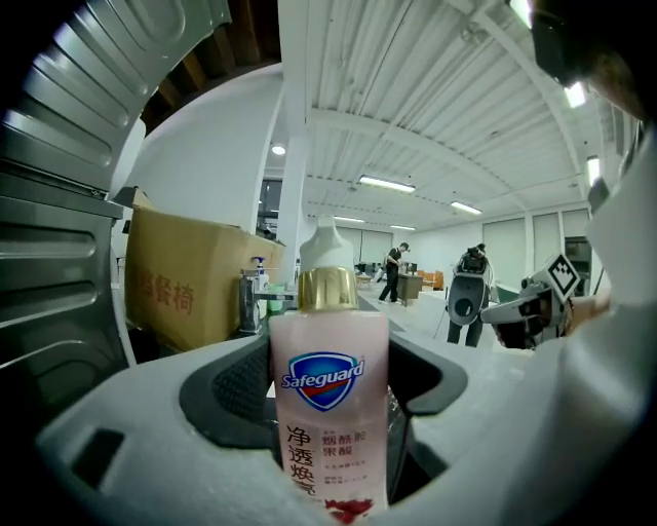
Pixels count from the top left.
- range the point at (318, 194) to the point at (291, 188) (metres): 2.811
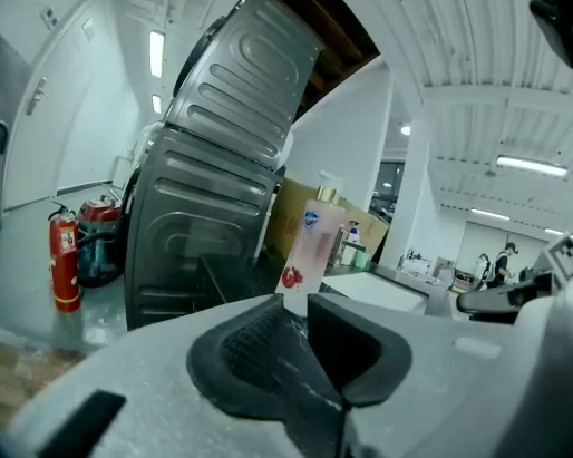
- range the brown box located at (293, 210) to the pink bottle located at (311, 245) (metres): 0.660
